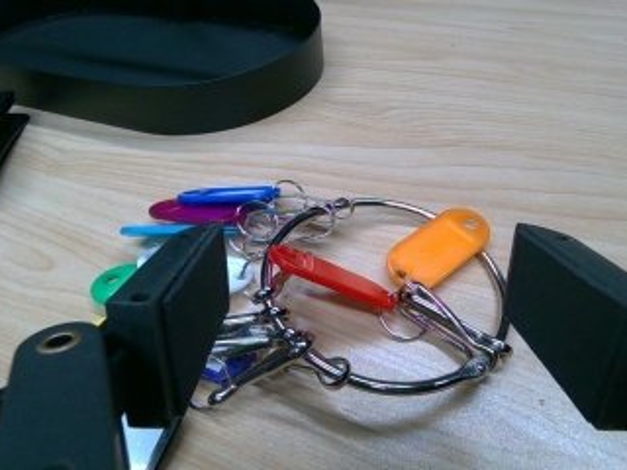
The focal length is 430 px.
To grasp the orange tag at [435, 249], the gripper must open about 0.8 inches.
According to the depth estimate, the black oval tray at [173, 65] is 11.7 inches from the camera.
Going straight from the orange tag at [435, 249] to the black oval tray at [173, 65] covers 9.4 inches.
